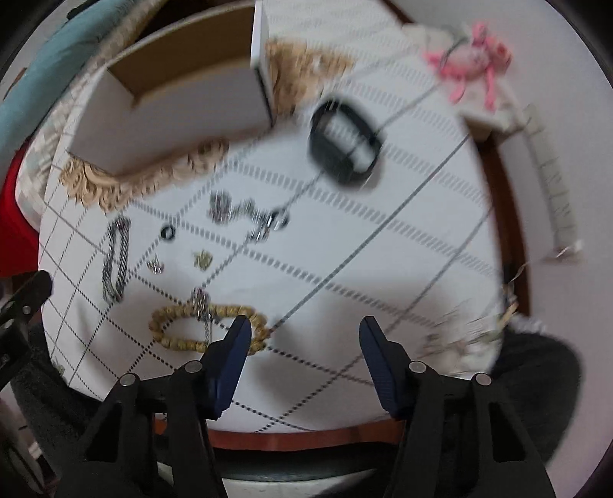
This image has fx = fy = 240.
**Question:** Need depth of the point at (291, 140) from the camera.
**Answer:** approx. 16.5 cm

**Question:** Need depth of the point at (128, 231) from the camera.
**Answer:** approx. 16.7 cm

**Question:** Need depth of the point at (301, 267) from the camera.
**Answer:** approx. 15.9 cm

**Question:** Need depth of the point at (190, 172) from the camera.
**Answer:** approx. 16.7 cm

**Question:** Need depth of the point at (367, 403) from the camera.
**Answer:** approx. 15.0 cm

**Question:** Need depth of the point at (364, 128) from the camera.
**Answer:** approx. 14.7 cm

